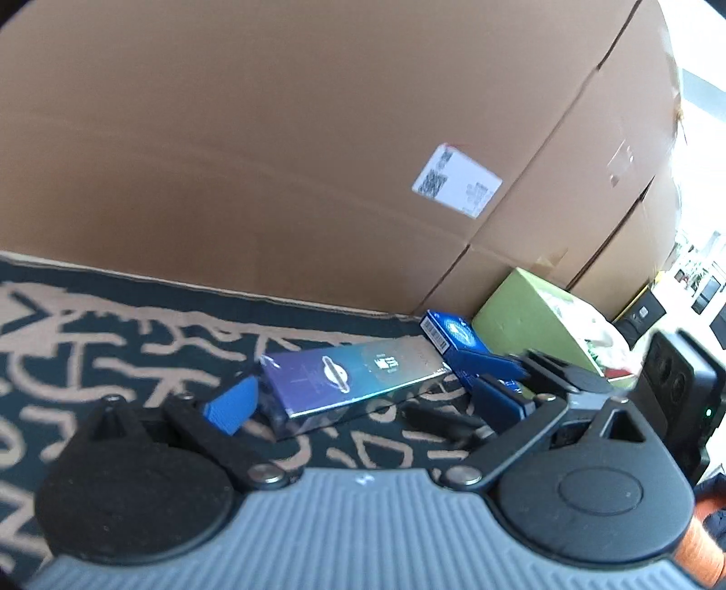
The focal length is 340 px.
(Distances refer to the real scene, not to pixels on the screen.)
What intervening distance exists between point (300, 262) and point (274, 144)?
0.082 meters

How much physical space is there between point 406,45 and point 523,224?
211 mm

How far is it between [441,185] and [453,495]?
20.4cm

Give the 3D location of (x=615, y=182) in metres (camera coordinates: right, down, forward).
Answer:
(0.318, -0.142, 0.325)

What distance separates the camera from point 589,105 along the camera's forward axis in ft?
0.702

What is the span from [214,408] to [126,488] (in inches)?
1.87

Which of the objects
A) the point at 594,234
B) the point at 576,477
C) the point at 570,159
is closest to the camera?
the point at 576,477

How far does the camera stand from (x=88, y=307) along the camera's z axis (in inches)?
4.98

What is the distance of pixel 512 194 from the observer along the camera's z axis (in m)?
0.256

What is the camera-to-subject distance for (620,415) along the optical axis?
7.7cm

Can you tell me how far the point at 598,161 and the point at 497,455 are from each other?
0.354 m

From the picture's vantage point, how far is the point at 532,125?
0.211m

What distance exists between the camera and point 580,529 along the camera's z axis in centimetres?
3.9

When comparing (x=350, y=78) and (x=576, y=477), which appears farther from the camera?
(x=350, y=78)

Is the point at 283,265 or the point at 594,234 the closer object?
the point at 283,265

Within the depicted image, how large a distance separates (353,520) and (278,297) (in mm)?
190

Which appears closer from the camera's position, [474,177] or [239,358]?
[239,358]

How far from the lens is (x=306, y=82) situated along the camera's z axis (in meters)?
0.138

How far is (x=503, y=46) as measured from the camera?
0.510 feet

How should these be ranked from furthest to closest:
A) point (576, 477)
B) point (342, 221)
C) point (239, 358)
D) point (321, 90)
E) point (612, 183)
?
point (612, 183), point (342, 221), point (239, 358), point (321, 90), point (576, 477)

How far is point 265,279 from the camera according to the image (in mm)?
212

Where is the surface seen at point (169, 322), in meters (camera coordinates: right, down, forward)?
(-0.101, 0.015, 0.155)

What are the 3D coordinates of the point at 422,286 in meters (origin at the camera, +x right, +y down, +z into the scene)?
(0.050, -0.007, 0.291)
